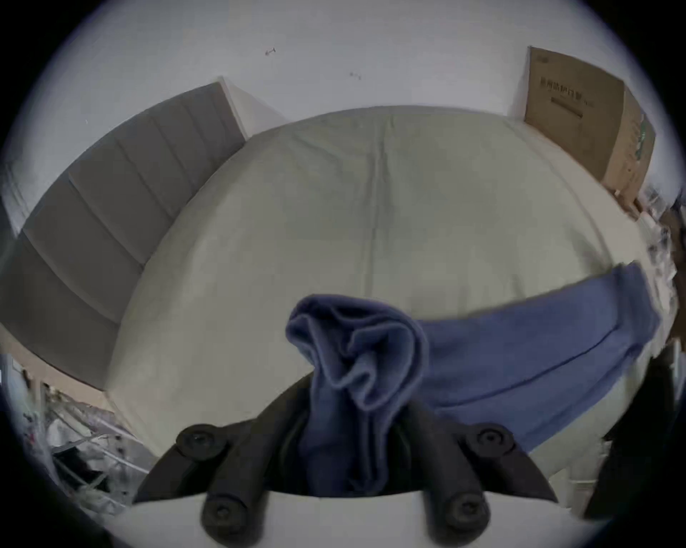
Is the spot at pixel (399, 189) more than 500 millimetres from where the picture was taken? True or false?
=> False
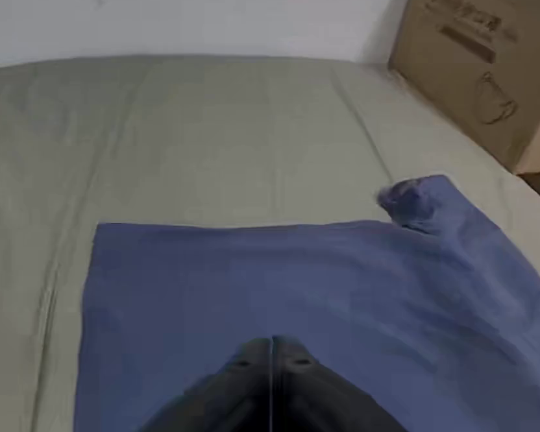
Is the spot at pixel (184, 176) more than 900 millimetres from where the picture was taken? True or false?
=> False
